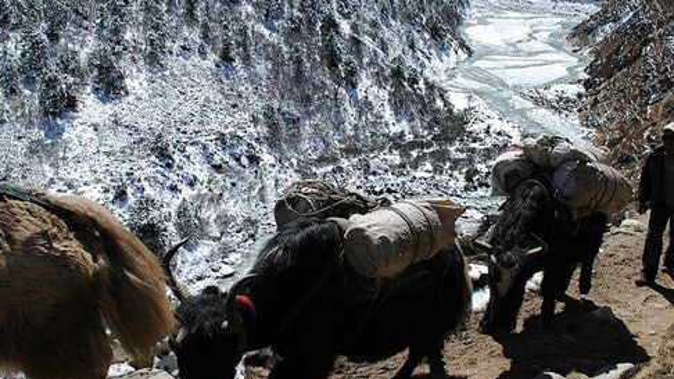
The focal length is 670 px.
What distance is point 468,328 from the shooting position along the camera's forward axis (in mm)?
5796

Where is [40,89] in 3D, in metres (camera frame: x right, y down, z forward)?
(-5.05, -1.70, 11.47)

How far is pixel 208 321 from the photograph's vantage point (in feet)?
11.3

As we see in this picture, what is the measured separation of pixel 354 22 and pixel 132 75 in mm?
7436

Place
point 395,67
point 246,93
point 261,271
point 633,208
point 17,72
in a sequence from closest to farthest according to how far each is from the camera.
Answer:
point 261,271, point 633,208, point 17,72, point 246,93, point 395,67

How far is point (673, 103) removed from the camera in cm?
1407

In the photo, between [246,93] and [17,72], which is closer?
[17,72]

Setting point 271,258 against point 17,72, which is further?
point 17,72

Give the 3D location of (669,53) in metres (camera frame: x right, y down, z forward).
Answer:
(8.98, -3.67, 18.26)

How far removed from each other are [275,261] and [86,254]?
124cm

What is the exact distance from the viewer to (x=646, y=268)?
649cm

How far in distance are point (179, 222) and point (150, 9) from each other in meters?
6.88

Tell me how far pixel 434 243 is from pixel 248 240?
627cm

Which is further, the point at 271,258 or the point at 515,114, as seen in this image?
the point at 515,114

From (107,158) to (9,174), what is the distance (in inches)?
59.5

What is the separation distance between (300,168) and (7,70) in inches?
210

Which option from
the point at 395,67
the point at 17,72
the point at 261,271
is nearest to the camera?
the point at 261,271

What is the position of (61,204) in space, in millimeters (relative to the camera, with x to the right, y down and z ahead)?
(-1148, 64, 2806)

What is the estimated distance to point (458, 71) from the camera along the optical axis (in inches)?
872

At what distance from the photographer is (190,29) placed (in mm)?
15100

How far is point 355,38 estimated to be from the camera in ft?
58.3

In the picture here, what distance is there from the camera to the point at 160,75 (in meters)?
13.5

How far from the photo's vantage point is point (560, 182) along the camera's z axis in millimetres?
5465
